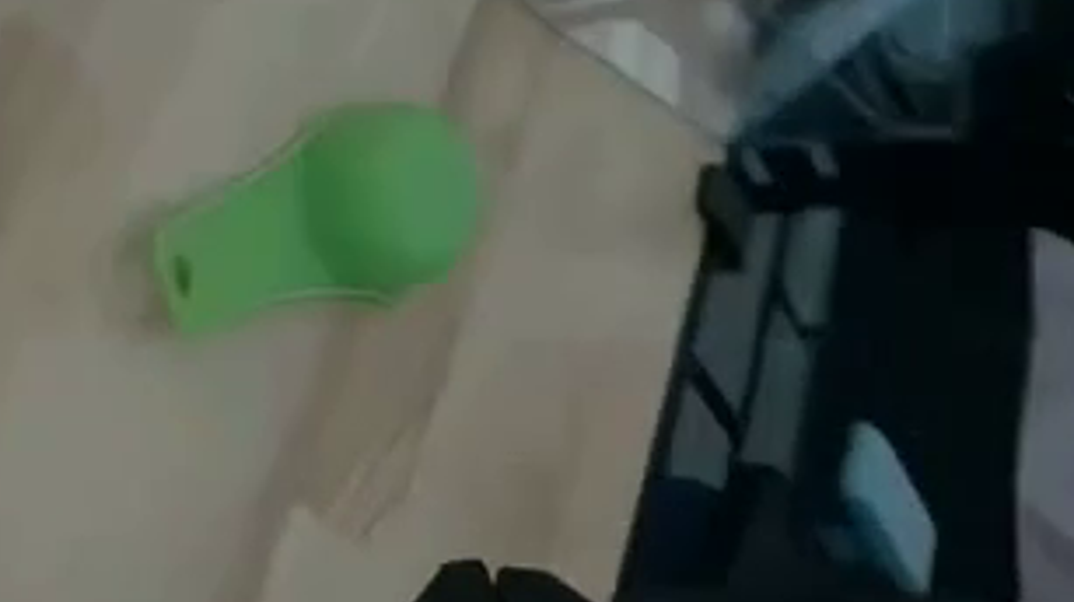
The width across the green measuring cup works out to two inches.
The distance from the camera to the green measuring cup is thirteen inches.
